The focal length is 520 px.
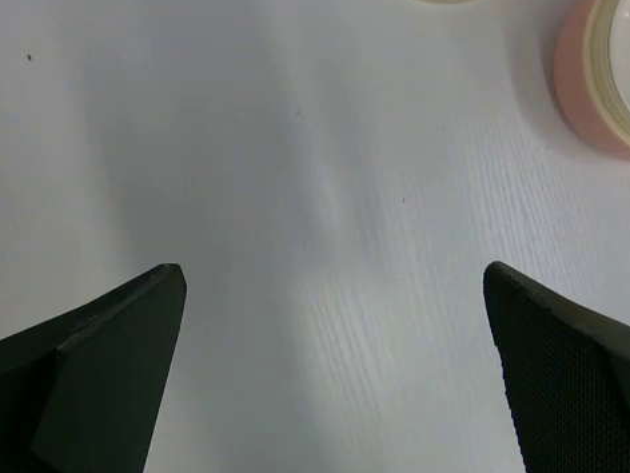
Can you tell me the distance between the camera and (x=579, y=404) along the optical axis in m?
0.09

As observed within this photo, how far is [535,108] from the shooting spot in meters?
0.30

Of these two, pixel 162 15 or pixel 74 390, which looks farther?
pixel 162 15

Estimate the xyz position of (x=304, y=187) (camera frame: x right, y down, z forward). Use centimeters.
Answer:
(-0.6, -2.8, 29.8)

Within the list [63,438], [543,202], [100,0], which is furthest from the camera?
[543,202]

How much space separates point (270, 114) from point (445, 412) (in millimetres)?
204

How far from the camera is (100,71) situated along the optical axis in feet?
0.94

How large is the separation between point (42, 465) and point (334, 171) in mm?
234

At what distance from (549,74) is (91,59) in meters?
0.27

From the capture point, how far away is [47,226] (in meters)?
0.29

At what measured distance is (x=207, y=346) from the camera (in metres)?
0.30

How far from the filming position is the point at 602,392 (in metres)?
0.08

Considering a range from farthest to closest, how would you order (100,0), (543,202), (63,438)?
(543,202)
(100,0)
(63,438)

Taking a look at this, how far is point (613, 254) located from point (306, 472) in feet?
0.74

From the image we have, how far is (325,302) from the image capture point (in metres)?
0.30

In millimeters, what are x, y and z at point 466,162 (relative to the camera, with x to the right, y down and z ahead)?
(89, -44, 303)

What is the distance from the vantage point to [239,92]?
0.956 ft

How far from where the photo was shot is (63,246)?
0.29 metres

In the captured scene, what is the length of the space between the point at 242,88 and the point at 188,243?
0.304ft

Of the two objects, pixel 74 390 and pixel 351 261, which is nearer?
pixel 74 390

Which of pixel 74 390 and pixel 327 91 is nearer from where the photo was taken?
pixel 74 390

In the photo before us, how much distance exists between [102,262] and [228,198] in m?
0.08

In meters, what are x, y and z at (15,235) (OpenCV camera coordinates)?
(-0.166, -0.001, 0.291)
